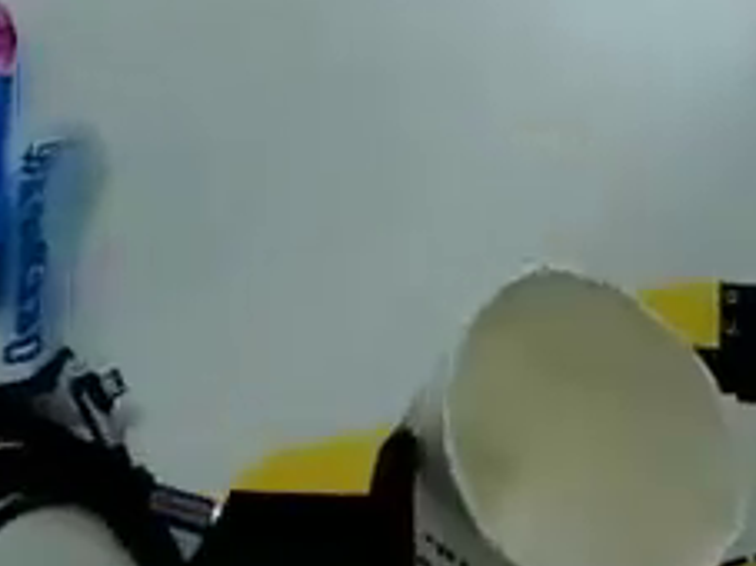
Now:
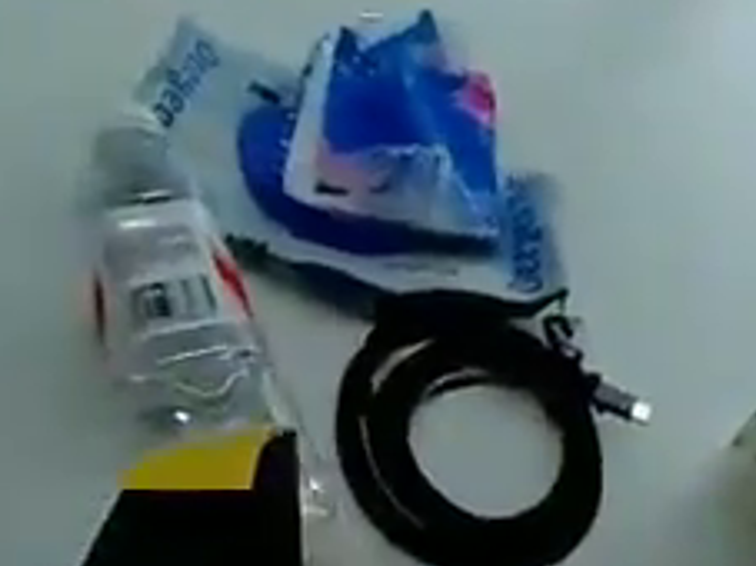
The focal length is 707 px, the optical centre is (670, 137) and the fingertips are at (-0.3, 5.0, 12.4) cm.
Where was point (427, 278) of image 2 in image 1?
out of view
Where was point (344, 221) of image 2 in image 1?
out of view
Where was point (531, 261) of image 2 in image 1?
[33, 300]
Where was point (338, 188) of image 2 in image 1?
out of view
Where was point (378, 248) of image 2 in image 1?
out of view
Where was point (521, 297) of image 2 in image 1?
[19, 372]
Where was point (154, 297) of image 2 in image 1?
out of view
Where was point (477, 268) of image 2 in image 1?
out of view
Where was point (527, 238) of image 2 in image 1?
[33, 258]
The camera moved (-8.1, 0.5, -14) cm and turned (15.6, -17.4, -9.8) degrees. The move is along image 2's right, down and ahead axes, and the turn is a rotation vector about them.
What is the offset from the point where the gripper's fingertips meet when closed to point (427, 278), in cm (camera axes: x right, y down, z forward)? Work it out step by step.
Same point in image 1: out of view, so can't triangulate
Depth ≈ 27.5 cm
Right of the camera ≈ -10.0 cm
Down from the camera ≈ 5.8 cm
Offset = (right, down, depth) - fingertips = (-10.0, 5.8, 27.5) - (-0.3, 5.0, 12.4) = (-9.7, 0.8, 15.1) cm
Between the fingers? no
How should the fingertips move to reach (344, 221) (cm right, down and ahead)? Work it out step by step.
Same point in image 1: out of view, so can't triangulate
Depth ≈ 27.4 cm
Right of the camera ≈ -13.8 cm
Down from the camera ≈ 3.5 cm
Offset = (right, down, depth) - fingertips = (-13.8, 3.5, 27.4) - (-0.3, 5.0, 12.4) = (-13.5, -1.5, 15.0) cm
Between the fingers? no
